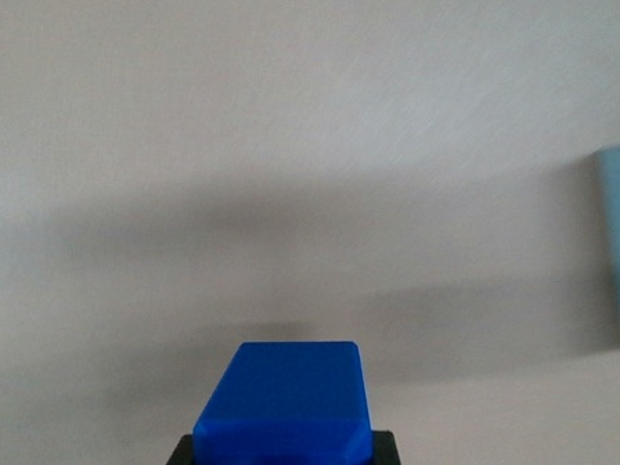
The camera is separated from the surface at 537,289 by 25 cm.
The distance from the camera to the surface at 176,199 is 26 cm.
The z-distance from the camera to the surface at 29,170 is 26 cm.
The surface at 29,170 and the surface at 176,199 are 7 cm apart.
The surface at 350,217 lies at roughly 25 cm from the camera.
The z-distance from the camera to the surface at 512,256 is 25 cm.
